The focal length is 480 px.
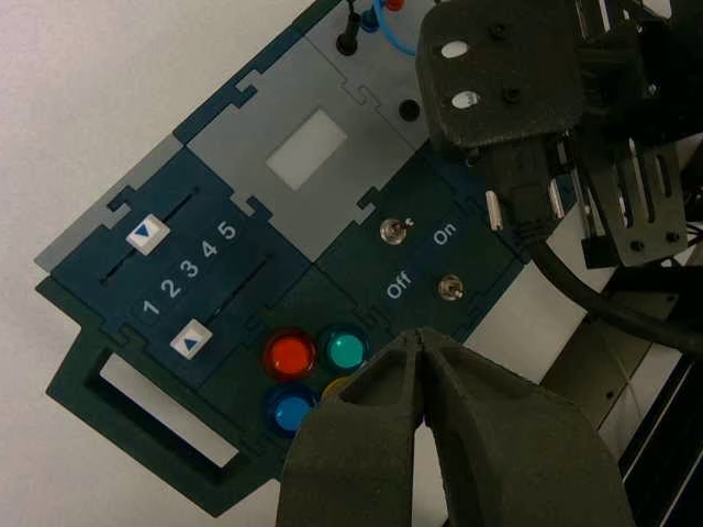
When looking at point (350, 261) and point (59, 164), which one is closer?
point (350, 261)

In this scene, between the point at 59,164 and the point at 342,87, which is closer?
the point at 342,87

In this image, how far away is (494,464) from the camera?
70 millimetres

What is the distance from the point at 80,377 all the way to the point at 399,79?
0.257 m

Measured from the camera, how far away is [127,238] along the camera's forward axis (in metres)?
0.264

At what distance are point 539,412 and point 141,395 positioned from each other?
313 mm

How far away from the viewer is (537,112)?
0.140 meters

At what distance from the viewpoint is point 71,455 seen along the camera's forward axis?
13.65 inches

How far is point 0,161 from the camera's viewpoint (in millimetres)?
340

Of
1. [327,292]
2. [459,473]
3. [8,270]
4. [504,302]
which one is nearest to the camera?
[459,473]

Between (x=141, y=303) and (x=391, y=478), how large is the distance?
239 millimetres

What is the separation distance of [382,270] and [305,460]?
0.235 m

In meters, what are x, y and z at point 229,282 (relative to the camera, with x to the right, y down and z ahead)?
(-0.071, 0.011, 0.285)

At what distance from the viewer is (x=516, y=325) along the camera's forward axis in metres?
0.419

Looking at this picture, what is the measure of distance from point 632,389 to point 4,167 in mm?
628

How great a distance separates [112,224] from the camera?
273 millimetres

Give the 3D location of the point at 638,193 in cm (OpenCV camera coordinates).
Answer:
(12.8, -3.1, 20.2)

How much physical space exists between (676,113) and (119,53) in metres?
0.358

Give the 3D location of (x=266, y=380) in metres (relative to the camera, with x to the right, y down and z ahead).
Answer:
(-0.050, 0.070, 0.287)

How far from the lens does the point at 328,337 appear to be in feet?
0.959

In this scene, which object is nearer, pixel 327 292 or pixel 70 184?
pixel 327 292

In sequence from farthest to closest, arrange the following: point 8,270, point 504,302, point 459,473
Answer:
point 504,302 → point 8,270 → point 459,473

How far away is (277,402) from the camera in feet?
0.928
